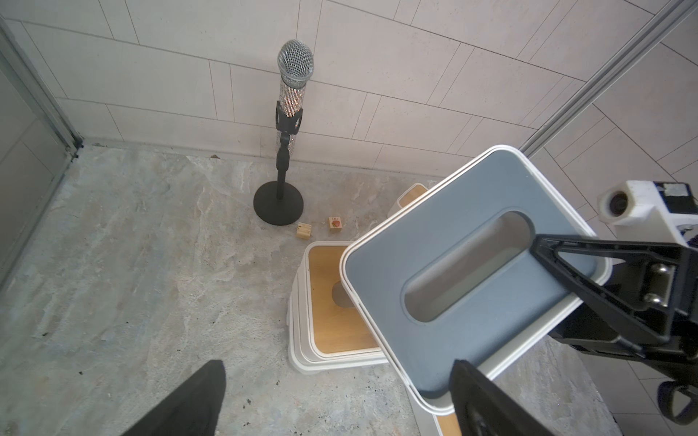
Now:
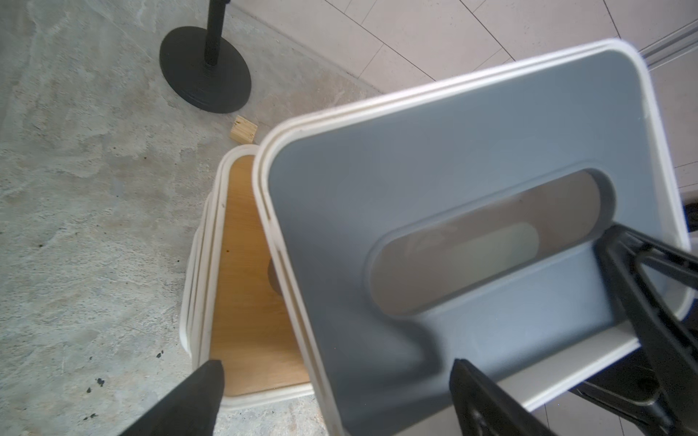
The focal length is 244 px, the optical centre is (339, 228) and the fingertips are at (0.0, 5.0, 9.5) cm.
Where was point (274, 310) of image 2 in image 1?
[338, 314]
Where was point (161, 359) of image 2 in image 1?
[279, 386]
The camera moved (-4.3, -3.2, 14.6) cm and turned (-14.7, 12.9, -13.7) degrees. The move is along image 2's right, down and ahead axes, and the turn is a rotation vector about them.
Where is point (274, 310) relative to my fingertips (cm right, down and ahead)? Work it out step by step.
In image 1: (338, 314)
Lens distortion: small, but non-square pixels can throw off triangulation
Depth by eye ~ 12.4 cm
Right of the camera ~ -3.3 cm
Down from the camera ~ 3.9 cm
Offset = (right, down, depth) - fingertips = (-3.3, 3.9, 12.4) - (0.0, 5.0, 9.5) = (-3.3, -1.1, 2.9) cm
Between the fingers? no
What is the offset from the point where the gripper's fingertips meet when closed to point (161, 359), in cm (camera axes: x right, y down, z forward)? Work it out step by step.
In image 1: (279, 386)
Lens distortion: small, but non-square pixels can throw off triangulation
Depth by eye ~ 25.2 cm
Right of the camera ~ -18.3 cm
Down from the camera ~ 12.6 cm
Offset = (right, down, depth) - fingertips = (-18.3, 12.6, 25.2) - (0.0, 5.0, 9.5) = (-18.3, 7.6, 15.7) cm
Between the fingers? no
